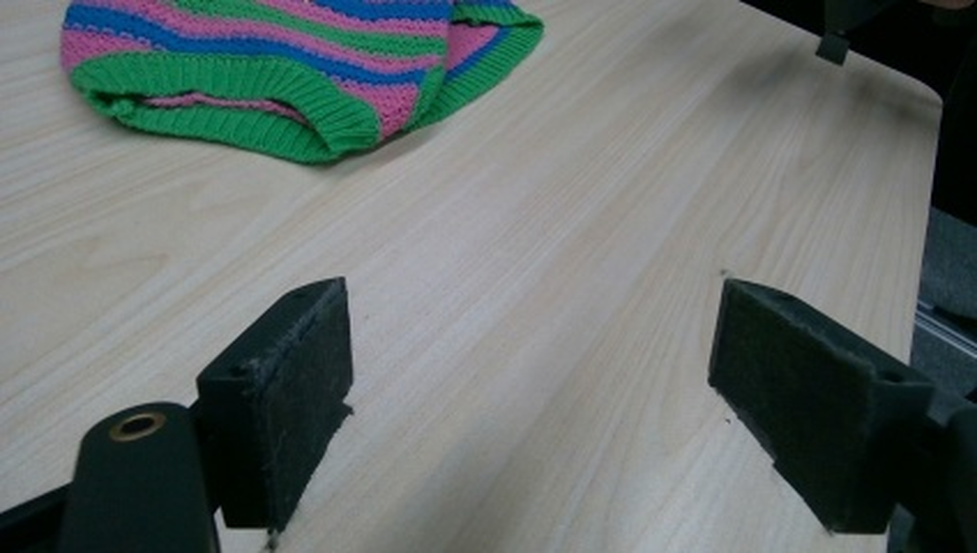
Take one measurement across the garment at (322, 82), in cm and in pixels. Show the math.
Real size ≈ 18.5 cm
Edge pixels: (72, 82), (496, 82)
Size in pixels = 496 - 72 = 424 px
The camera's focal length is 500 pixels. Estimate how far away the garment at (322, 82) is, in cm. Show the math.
Depth = focal length × real size / size in pixels = 500 × 18.5 / 424 = 21.8 cm
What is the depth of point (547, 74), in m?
0.285
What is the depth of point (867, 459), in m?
0.064
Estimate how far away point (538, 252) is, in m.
0.201
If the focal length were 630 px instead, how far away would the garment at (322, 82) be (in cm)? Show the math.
Depth = focal length × real size / size in pixels = 630 × 18.5 / 424 = 27.5 cm
